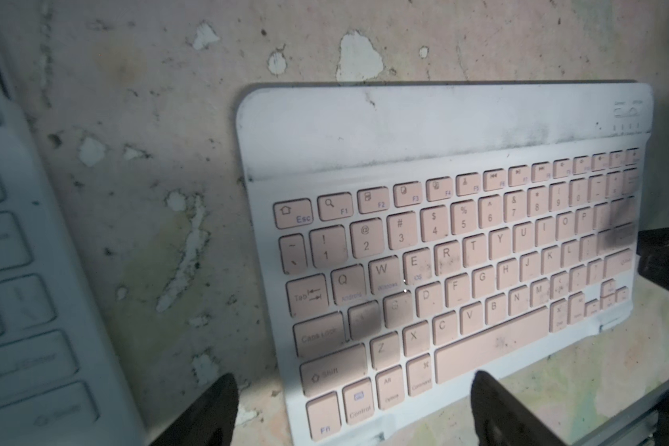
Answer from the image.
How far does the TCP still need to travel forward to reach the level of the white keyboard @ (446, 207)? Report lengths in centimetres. 5.2 cm
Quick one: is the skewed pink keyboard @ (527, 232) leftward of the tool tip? no
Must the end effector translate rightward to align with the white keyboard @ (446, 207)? yes
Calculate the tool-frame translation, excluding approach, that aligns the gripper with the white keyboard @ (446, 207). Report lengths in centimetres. 4.2 cm to the right / 3.5 cm up
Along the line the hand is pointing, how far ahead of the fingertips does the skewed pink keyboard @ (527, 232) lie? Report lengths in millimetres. 65 mm
